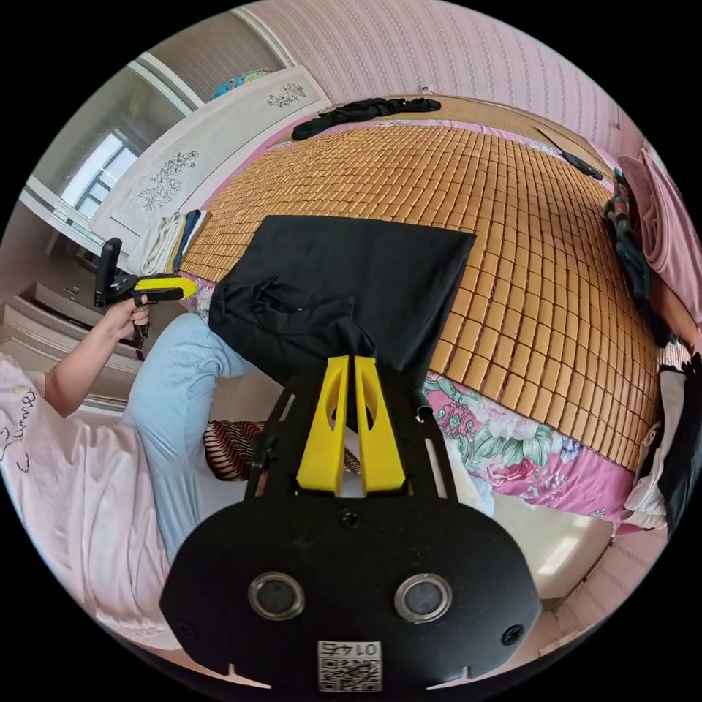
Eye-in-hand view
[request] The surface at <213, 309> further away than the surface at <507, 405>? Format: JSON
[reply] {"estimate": true}
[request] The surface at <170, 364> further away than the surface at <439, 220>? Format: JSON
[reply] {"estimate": true}
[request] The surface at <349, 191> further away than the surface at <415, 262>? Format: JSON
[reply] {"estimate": true}
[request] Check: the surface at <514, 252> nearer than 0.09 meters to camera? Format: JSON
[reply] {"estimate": false}
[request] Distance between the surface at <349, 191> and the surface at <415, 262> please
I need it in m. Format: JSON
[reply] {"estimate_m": 0.26}
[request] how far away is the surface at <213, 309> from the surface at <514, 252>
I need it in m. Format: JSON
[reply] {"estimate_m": 0.56}
